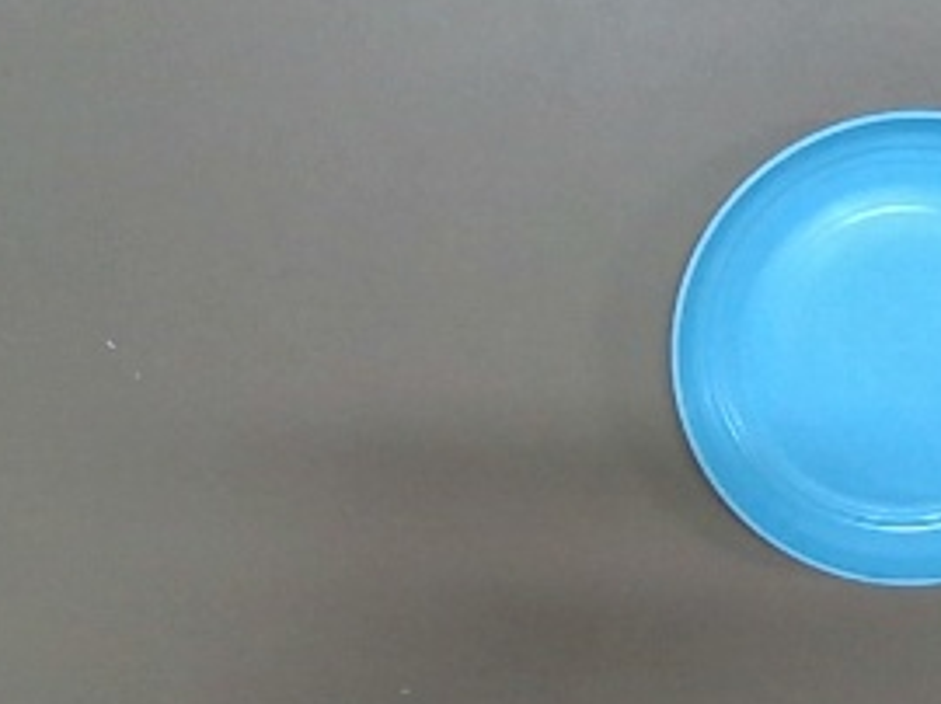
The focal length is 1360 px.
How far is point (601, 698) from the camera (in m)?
0.598
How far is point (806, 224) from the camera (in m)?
0.563
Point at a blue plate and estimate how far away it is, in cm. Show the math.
Position in the image: (918, 308)
Endpoints: (914, 113), (914, 583)
Span in pixels = 583 - 113 = 470 px
Physical span: about 19.5 cm
Depth = focal length * physical span / span in pixels = 1360 * 19.5 / 470 = 56.4 cm
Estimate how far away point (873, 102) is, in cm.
56.5
